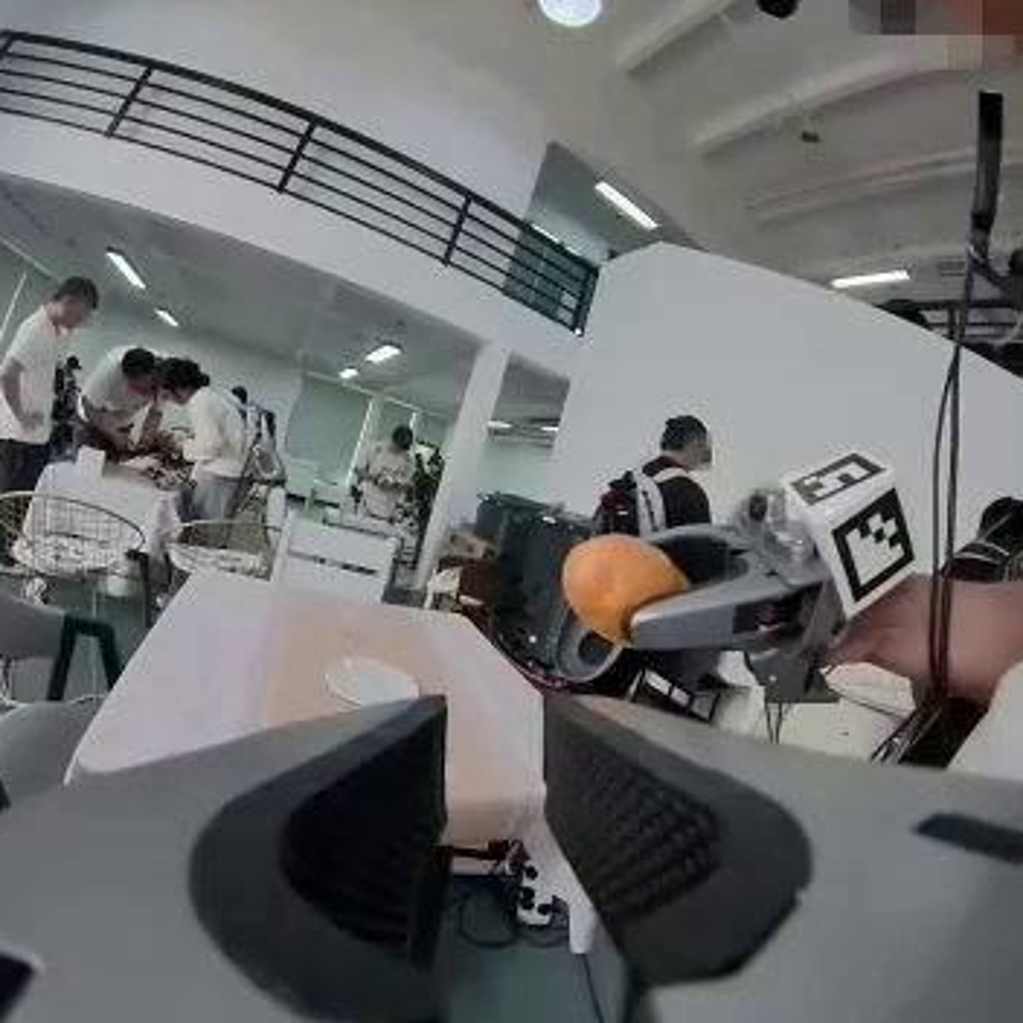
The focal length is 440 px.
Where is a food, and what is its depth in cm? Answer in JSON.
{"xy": [614, 585], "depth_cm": 25.6}
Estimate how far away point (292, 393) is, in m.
6.94
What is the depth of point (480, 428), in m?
4.01
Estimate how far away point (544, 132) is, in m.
3.99
